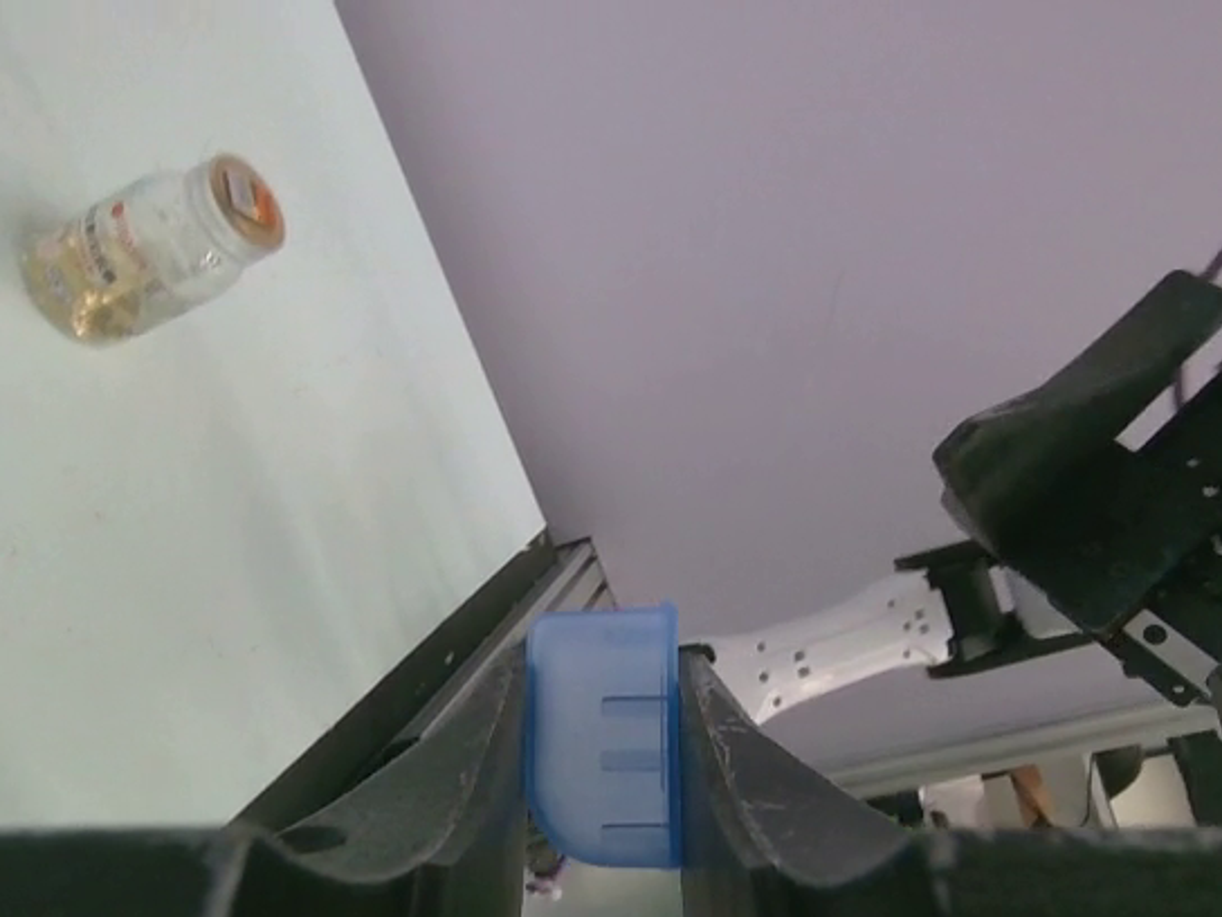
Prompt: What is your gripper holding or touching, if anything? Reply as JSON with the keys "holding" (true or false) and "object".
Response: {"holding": true, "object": "translucent blue plastic piece"}

Prompt: I need the length of the thing near (86, 288).
Response: 105 millimeters

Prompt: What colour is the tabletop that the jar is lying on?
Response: White

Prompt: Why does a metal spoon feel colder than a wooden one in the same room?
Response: Metal conducts heat away from your hand faster than wood does, so it feels colder even at the same temperature.

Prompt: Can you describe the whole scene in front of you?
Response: A clear jar with an orange-brown lid lies on its side on a pale surface, and something is held between your gripper's fingers. Beyond the edge of the surface is a plain greyish-purple area, with black and white mechanical parts on the right. Some assorted items are partly visible in the lower right background.

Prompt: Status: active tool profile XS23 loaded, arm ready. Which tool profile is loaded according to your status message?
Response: XS23

